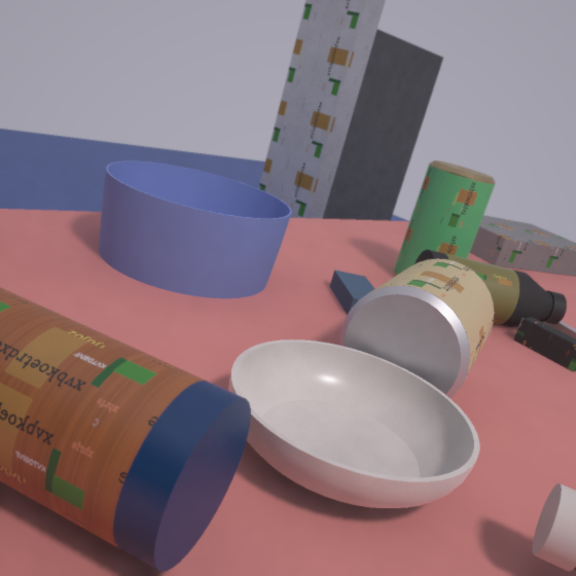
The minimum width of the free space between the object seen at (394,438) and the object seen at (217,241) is 12.1 centimeters.
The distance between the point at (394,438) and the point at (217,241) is 18.7 centimeters.
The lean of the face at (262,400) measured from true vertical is 56°.
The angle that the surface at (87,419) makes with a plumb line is 38°.
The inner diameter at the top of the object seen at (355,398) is 11.4 centimeters.
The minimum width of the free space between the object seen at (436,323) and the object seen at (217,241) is 9.3 centimeters.
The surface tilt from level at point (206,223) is 87°.
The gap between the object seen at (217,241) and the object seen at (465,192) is 15.8 centimeters.
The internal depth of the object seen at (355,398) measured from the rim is 2.6 centimeters.
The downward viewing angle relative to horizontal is 18°.
